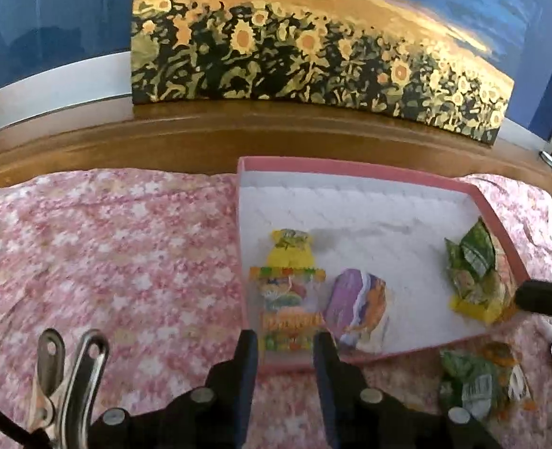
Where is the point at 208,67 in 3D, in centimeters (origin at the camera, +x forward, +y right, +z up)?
(24.1, -6.3, 14.9)

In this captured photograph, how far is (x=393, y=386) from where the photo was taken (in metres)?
0.16

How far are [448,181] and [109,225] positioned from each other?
1.137ft

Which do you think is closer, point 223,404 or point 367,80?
point 223,404

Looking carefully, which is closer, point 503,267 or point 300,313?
point 300,313

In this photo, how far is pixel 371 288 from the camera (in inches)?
7.58

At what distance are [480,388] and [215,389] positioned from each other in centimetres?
17.2

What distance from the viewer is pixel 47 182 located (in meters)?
0.19

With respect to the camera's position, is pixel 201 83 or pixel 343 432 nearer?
pixel 343 432

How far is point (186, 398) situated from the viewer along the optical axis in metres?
0.07

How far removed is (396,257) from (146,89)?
0.28m

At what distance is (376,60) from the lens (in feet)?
0.87

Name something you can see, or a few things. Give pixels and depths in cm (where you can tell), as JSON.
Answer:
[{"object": "yellow packet", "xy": [290, 247], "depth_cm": 20.0}, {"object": "sunflower painting", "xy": [318, 49], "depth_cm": 25.0}, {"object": "purple packet", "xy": [361, 304], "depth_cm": 18.3}, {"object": "pink-rimmed tray", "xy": [342, 169], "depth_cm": 26.9}, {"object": "green pea bag", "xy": [470, 251], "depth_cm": 21.8}, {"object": "clear candy bag", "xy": [286, 308]}]

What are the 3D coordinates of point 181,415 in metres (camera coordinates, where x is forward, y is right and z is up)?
(0.062, -0.026, -0.049)

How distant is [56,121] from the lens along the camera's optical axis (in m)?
0.23

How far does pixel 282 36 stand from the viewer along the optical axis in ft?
0.78

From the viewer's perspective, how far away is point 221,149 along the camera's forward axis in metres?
0.25

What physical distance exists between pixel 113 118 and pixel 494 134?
50.1 centimetres
